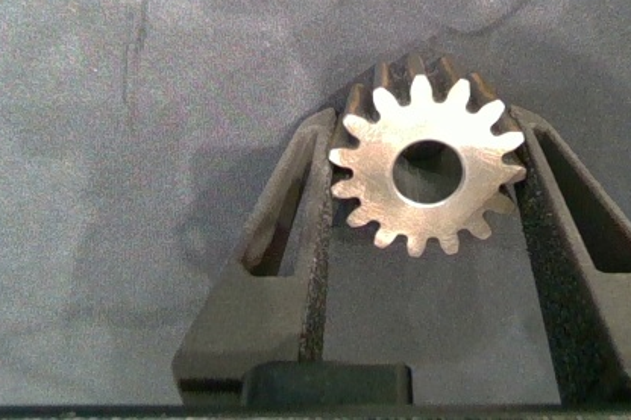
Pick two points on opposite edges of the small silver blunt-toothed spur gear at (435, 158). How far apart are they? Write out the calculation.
True span ≈ 3.8 cm
Endpoints: (336, 129), (512, 182)
Apparent span = √((512 − 336)² + (182 − 129)²) = 184 px
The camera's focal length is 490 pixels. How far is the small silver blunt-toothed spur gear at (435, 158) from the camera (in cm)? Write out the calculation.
Depth = focal length × true span / apparent span = 490 × 3.8 / 184 = 10.1 cm
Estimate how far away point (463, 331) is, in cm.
14.9
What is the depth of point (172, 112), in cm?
12.2
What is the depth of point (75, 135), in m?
0.124
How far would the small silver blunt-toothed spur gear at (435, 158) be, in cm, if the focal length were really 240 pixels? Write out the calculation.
Depth = focal length × true span / apparent span = 240 × 3.8 / 184 = 5.0 cm
